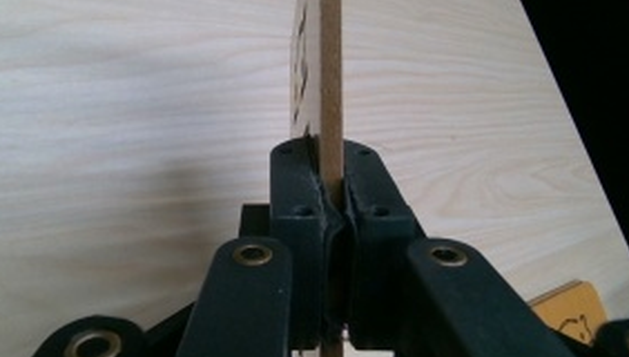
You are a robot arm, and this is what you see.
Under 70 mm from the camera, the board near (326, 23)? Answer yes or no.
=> No.
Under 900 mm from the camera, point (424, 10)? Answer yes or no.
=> Yes.
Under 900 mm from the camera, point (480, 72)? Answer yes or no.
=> Yes.
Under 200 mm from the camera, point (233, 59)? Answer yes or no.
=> No.
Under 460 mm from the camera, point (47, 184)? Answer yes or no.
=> Yes.
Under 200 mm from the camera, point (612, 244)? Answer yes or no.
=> No.
